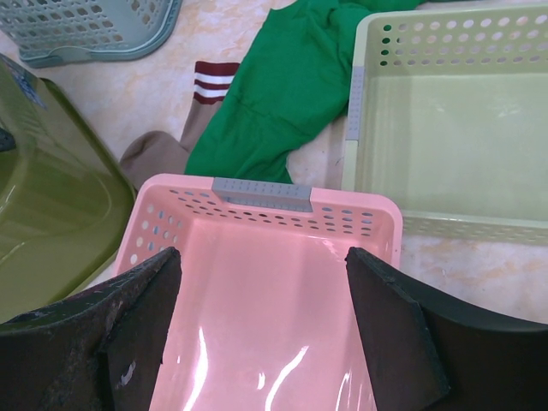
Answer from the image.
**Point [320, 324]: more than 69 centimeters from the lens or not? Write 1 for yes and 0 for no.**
0

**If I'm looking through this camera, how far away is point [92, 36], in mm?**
479 millimeters

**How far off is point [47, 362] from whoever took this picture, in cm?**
5.8 centimeters

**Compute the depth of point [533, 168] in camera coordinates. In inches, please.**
12.7 inches

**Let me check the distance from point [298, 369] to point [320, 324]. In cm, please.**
4.5 centimeters

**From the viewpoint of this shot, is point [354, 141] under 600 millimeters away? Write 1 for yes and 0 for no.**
1

